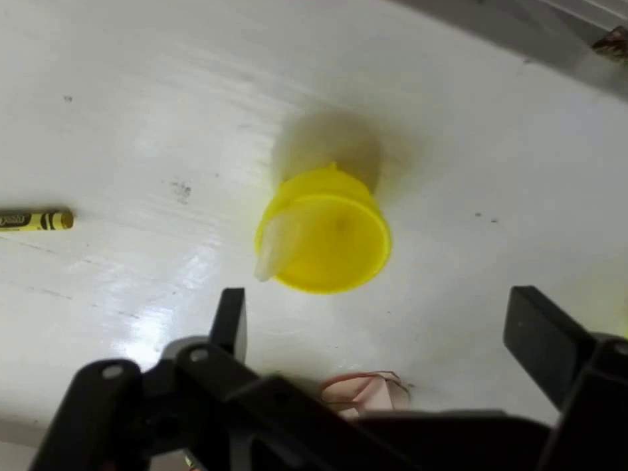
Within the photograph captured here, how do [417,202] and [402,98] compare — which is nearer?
[402,98]

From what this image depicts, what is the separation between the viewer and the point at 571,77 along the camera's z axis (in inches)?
7.72

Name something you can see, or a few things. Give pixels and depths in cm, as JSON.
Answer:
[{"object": "yellow cup", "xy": [343, 256], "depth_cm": 23.1}, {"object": "yellow crayon", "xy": [0, 222], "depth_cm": 24.1}]

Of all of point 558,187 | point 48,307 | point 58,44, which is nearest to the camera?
point 58,44

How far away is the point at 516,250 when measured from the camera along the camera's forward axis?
0.257 metres

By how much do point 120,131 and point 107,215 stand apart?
5.3cm

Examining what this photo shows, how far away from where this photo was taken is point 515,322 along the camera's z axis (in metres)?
0.157

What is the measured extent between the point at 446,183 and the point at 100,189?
16.7cm

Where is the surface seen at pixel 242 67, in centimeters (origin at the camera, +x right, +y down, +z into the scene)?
(-2.9, -6.7, 19.4)

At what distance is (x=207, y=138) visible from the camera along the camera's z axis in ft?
0.707

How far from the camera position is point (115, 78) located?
0.198 m

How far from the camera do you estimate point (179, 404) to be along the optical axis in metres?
0.110

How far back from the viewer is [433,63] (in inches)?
7.57

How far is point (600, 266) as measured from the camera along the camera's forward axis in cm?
26.3

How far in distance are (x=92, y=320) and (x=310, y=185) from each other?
7.42 inches

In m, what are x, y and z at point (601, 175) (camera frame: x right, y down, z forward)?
(0.128, -0.027, 0.225)

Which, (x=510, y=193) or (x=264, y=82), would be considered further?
(x=510, y=193)

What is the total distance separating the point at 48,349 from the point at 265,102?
243 mm
